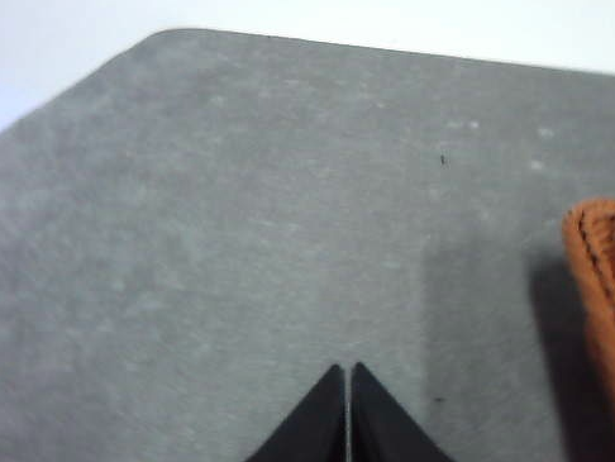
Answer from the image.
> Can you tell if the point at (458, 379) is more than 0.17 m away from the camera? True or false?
true
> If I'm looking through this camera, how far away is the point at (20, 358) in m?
0.283 m
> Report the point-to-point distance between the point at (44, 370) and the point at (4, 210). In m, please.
0.153 m
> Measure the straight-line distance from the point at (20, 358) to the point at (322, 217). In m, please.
0.194 m
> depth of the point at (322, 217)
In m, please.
0.393 m
